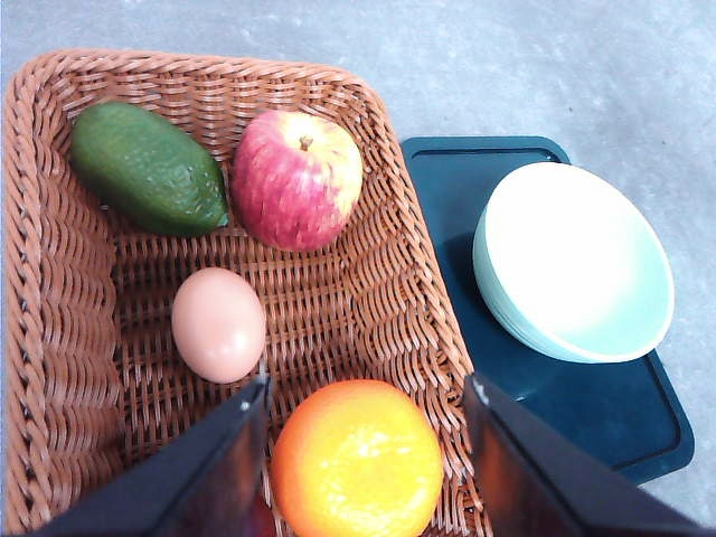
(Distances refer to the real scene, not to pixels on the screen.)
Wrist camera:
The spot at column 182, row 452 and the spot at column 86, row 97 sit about 24.7 cm from each other.
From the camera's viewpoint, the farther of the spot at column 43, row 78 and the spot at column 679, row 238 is the spot at column 679, row 238.
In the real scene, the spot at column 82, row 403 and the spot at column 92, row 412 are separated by 0.7 cm, point to point.
